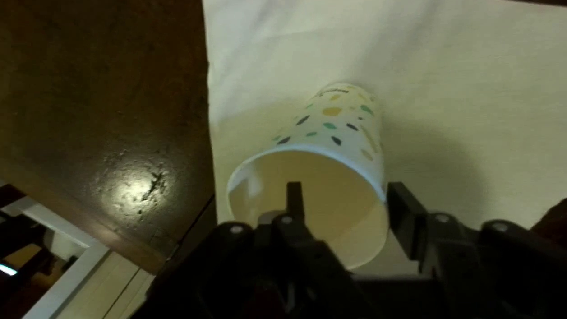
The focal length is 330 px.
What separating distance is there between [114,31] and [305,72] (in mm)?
161

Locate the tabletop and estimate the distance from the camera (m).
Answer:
(105, 105), 0.318 m

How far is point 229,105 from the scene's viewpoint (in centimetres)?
27.8

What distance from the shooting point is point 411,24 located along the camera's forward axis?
0.209 m

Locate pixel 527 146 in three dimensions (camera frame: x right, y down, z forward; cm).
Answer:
(17.5, -0.9, 23.5)

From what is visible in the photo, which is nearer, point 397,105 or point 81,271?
point 397,105

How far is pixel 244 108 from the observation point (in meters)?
0.275

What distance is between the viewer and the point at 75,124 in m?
0.342

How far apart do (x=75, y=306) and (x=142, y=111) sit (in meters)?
0.873

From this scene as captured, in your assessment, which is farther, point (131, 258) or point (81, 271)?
point (81, 271)

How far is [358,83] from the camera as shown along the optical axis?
0.239 metres

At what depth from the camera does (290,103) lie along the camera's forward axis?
26.2 cm

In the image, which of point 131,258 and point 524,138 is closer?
point 524,138

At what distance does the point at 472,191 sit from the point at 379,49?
0.140 metres

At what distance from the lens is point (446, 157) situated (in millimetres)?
255

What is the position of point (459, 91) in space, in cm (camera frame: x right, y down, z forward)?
(12.0, -4.6, 22.5)

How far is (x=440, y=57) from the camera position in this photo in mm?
216

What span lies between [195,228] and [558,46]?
35.6 centimetres
